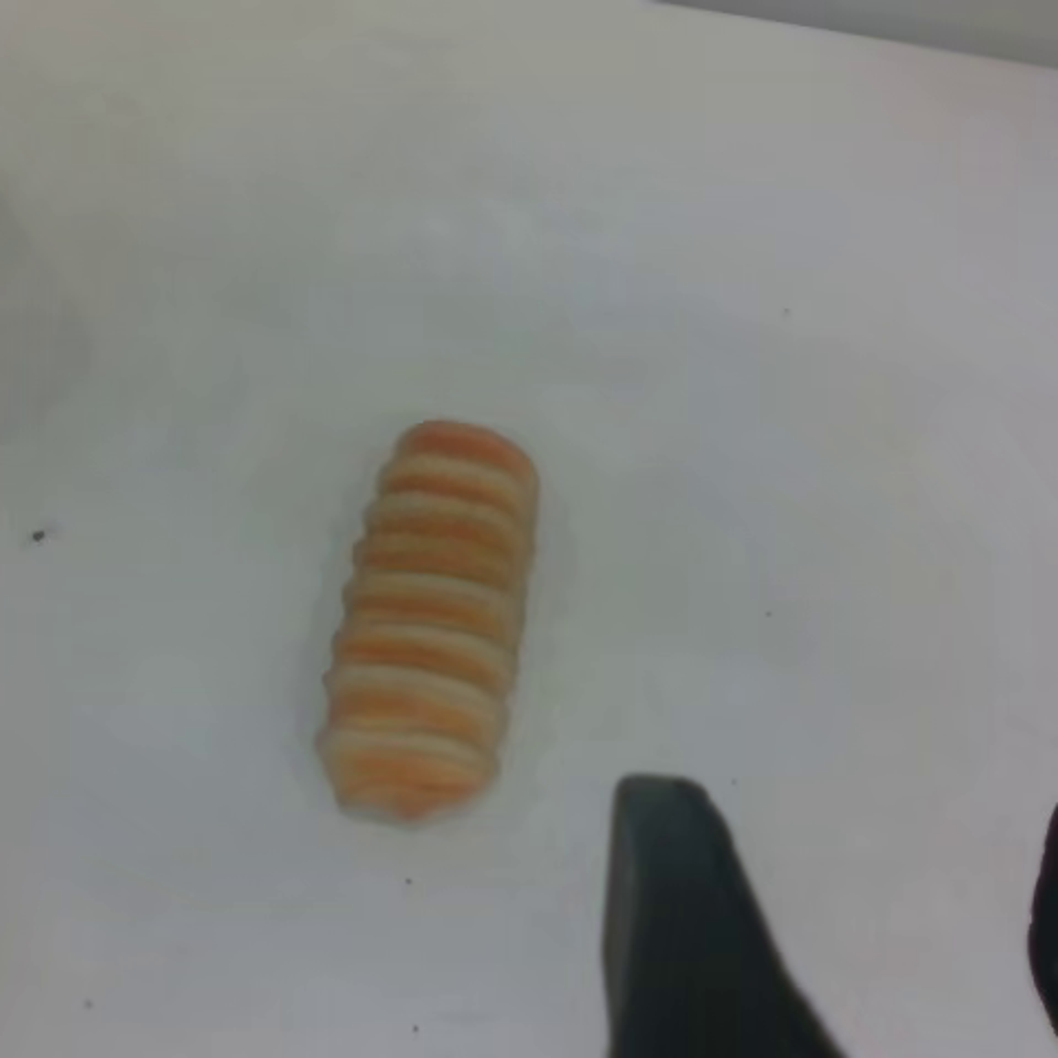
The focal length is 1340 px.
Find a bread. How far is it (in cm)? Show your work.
Position in the image: (419, 682)
Endpoints: (394, 815), (466, 425)
Size in pixels = sqrt((466 - 394)^2 + (815 - 425)^2) = 397 px
Physical size ≈ 14.2 cm
Depth = focal length * physical size / size in pixels = 1340 * 14.2 / 397 = 47.9 cm
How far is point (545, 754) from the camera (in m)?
0.469
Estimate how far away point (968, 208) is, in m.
0.570
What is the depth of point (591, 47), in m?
0.612
